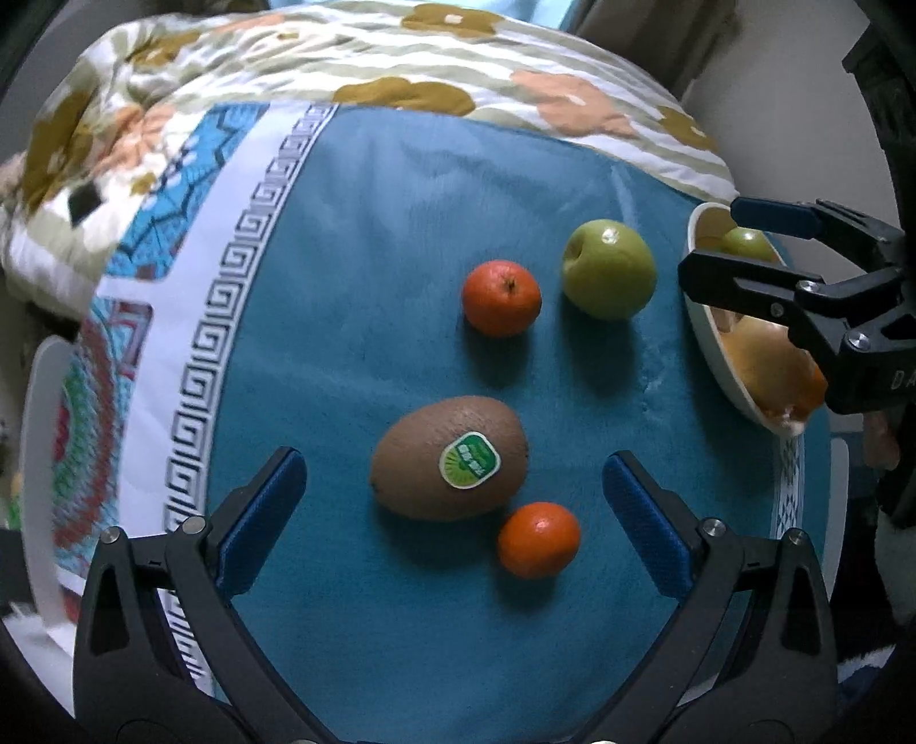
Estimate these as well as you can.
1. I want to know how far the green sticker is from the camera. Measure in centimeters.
12.0
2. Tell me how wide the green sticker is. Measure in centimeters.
2.1
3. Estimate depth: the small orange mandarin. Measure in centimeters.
12.0
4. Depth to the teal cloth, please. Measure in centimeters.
18.7
